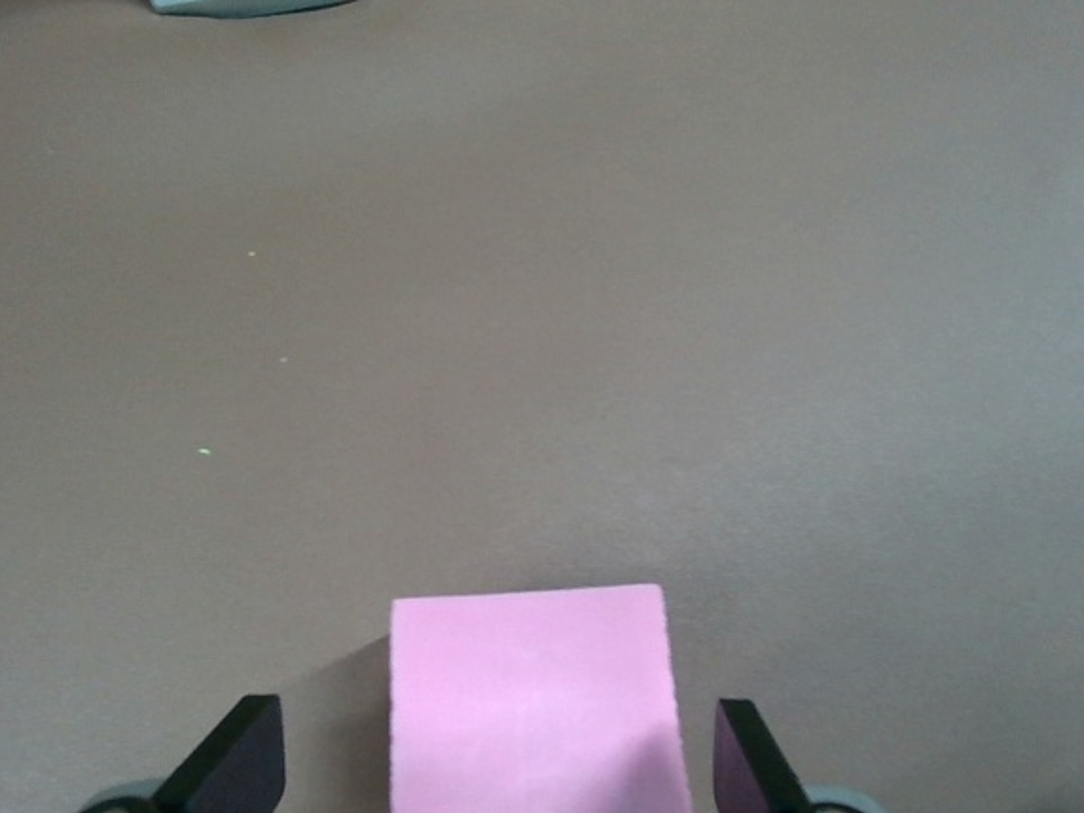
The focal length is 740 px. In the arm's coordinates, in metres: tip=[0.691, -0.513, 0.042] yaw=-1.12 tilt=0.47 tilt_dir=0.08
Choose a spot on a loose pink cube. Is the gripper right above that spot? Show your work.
Loose pink cube: pixel (535, 741)
Going straight down, the gripper lands at: (498, 740)
Gap right in the picture ≈ 0.006 m
Gap up in the picture ≈ -0.001 m
Picture right, in the arm's axes = (cos(yaw), sin(yaw)) = (cos(-1.12), sin(-1.12)) = (0.436, -0.900)
Picture up, in the arm's axes = (-sin(yaw), cos(yaw)) = (0.900, 0.436)
Move = gap right · picture right + gap up · picture up = 0.006 · (0.436, -0.900) + (-0.001) · (0.900, 0.436) = (0.002, -0.006) m
Goal = tip + move = (0.691, -0.513) + (0.002, -0.006) = (0.693, -0.519) m
Length of the move = √(0.002² + (-0.006)²) = 0.006 m
Lined up (within 0.02 m)? 0.006 < 0.02, so yes
